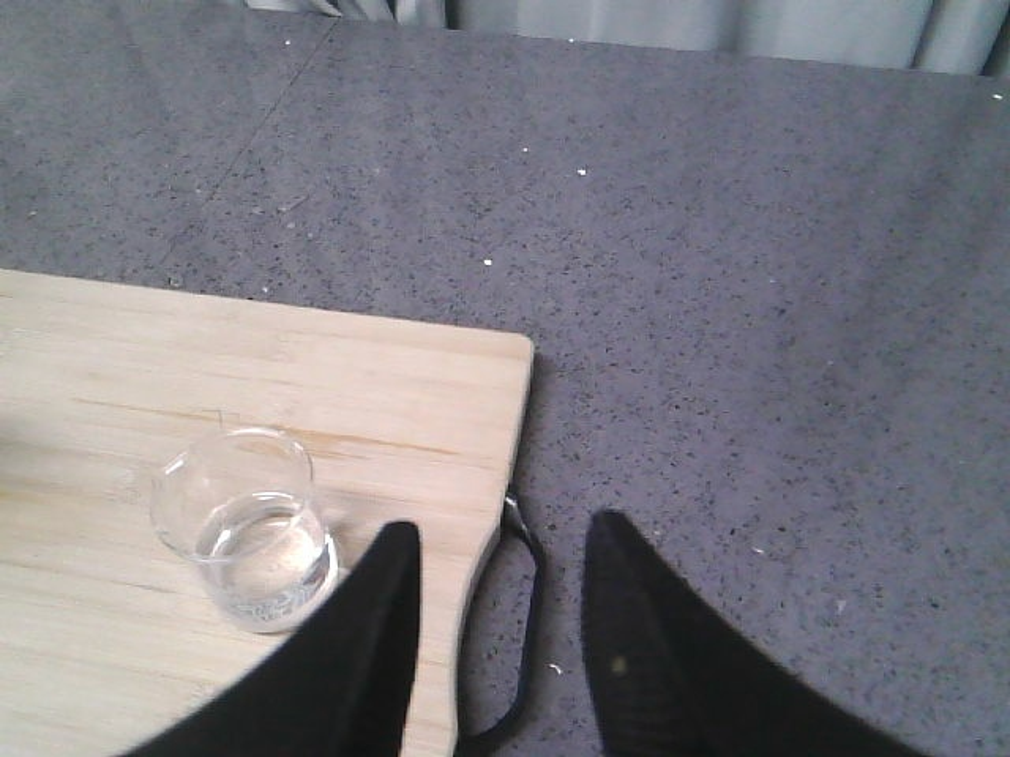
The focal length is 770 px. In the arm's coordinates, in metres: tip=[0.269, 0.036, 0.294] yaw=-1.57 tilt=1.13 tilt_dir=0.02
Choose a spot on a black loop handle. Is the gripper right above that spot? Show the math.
Black loop handle: pixel (512, 631)
Where the gripper would land: below the picture
Gap right in the picture ≈ -0.008 m
Gap up in the picture ≈ 0.070 m
Picture right, in the arm's axes = (cos(yaw), sin(yaw)) = (cos(-1.57), sin(-1.57)) = (0.001, -1.000)
Picture up, in the arm's axes = (-sin(yaw), cos(yaw)) = (1.000, 0.001)
Move = gap right * picture right + gap up * picture up = -0.008 * (0.001, -1.000) + 0.070 * (1.000, 0.001) = (0.070, 0.008) m
Goal = tip + move = (0.269, 0.036) + (0.070, 0.008) = (0.339, 0.044) m
Length of the move = sqrt(0.070^2 + 0.008^2) = 0.070 m
Lined up (within 0.02 m)? 0.070 >= 0.02, so no
